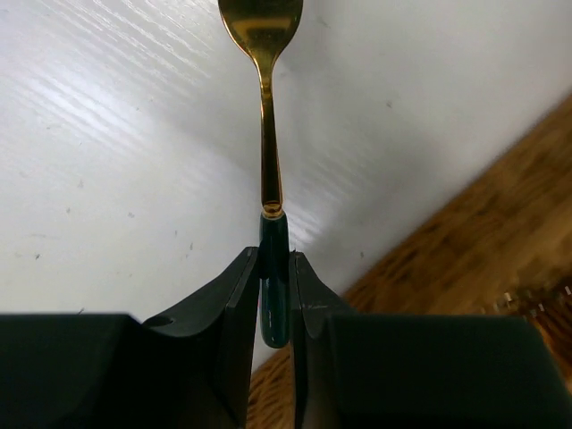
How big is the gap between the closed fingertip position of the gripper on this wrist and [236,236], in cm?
4.7

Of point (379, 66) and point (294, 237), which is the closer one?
point (379, 66)

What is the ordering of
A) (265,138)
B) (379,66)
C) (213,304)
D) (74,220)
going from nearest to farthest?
(213,304) → (265,138) → (379,66) → (74,220)

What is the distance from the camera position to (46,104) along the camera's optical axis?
0.493ft

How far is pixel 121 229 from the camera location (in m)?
0.185

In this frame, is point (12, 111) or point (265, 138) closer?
point (265, 138)

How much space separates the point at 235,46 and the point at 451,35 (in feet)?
0.296

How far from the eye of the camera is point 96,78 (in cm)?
14.6

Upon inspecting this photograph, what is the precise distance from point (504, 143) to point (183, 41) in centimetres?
15.6

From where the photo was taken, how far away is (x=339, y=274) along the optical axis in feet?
0.688

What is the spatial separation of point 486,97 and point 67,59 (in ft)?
0.598

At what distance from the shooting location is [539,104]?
16.2 cm

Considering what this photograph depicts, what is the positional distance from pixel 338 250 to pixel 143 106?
0.123 metres

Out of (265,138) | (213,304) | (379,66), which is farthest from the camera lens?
(379,66)

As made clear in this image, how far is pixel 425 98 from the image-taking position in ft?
0.518

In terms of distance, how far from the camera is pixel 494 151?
17.3 cm

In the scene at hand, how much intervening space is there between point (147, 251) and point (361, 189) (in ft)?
0.394

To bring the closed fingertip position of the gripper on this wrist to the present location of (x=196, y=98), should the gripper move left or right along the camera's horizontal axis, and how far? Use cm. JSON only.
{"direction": "left", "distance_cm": 3.3}

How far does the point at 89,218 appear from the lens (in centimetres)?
18.0

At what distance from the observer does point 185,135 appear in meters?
0.161

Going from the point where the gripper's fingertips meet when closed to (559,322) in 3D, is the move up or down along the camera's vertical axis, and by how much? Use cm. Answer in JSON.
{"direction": "down", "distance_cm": 4.4}

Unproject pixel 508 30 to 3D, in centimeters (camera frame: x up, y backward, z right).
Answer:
(7.8, -14.5, 9.3)

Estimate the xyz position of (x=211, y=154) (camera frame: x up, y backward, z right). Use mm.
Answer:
(30, -166, -35)

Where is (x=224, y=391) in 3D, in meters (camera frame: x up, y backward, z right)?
(-0.035, -0.070, -0.012)

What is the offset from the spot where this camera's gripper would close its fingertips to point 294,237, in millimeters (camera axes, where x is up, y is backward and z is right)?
(6, -44, 11)

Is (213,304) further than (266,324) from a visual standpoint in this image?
No

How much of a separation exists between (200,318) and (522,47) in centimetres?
16.9
